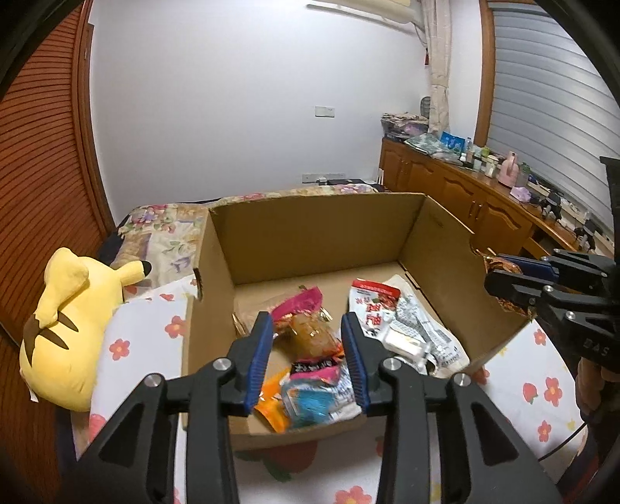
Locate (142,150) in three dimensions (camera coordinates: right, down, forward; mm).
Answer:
(-1310, -845, 1401)

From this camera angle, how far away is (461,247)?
254mm

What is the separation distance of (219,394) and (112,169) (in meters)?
2.200

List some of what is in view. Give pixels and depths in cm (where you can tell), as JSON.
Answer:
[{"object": "orange packet", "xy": [271, 407], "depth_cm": 18.6}, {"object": "yellow plush toy", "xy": [66, 330]}, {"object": "pink-topped packet", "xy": [306, 314], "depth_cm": 23.9}, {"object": "flowered bedsheet", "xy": [140, 341], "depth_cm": 23.5}]

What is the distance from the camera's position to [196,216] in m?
1.052

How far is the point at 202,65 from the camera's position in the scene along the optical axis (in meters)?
1.173

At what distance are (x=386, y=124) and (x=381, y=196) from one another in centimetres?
194.7

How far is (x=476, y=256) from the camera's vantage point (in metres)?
0.232

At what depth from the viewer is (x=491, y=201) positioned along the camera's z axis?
3.371 feet

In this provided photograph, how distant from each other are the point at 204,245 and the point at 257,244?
9.4cm

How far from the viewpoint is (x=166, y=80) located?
1.139 metres

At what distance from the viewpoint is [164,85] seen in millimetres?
1158

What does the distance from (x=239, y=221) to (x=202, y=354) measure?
0.170 m

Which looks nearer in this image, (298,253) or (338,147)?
(298,253)

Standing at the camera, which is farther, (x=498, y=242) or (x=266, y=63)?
(x=266, y=63)

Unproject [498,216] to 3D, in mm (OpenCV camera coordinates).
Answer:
(1064, -226, 1004)

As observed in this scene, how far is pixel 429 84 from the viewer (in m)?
1.615

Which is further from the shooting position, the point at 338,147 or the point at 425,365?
the point at 338,147
